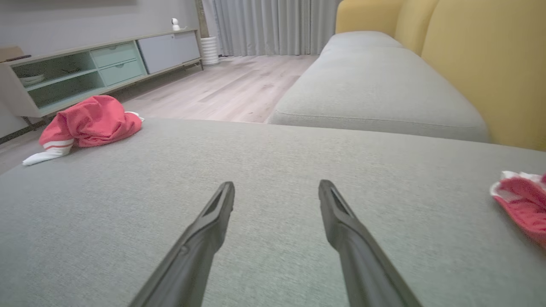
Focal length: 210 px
The spot at pixel x=218, y=30 appears at a camera distance of 360.3 cm.
Looking through the camera, the garment @ x=92, y=121 is about 39.7 cm away.
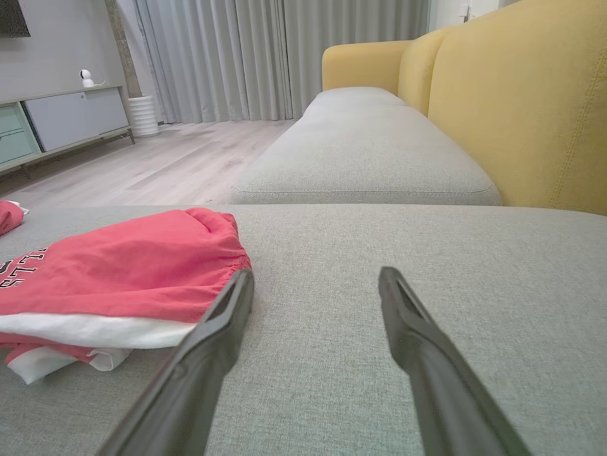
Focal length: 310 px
The garment @ x=116, y=266 appears at a camera distance of 22.5 cm.
Looking through the camera, the spot at pixel x=151, y=278 is about 22.5 cm away.
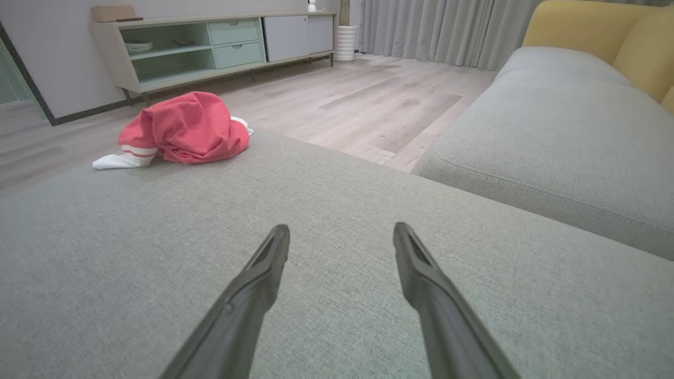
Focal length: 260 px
The garment @ x=185, y=129 appears at a camera distance of 35.3 cm.
Looking through the camera, the spot at pixel x=333, y=313 is about 18.3 cm away.
